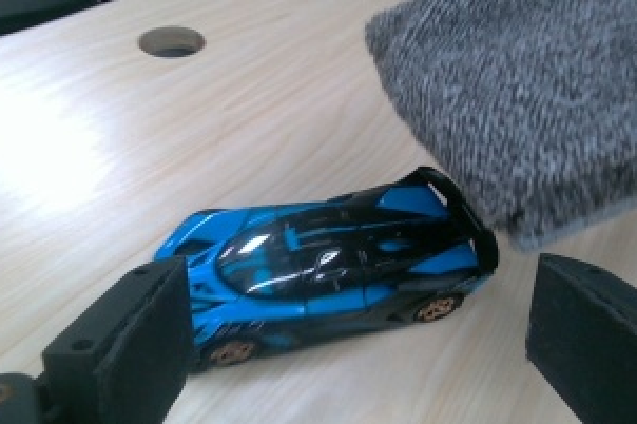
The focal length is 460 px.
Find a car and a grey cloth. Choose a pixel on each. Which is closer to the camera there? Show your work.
Car: pixel (368, 260), depth ≈ 18.7 cm
Grey cloth: pixel (534, 85), depth ≈ 14.9 cm
Comparison: 14.9 < 18.7
Closer to the camera: grey cloth
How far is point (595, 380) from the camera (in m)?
0.066
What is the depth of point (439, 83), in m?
0.151
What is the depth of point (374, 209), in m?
0.208
